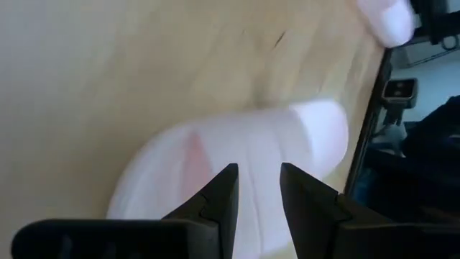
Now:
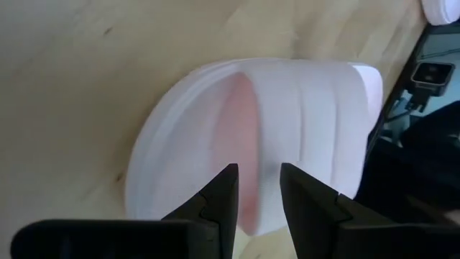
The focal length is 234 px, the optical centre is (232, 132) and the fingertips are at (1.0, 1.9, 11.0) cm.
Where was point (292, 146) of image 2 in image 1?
[247, 189]
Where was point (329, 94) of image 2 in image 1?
[270, 143]
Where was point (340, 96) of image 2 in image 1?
[282, 142]
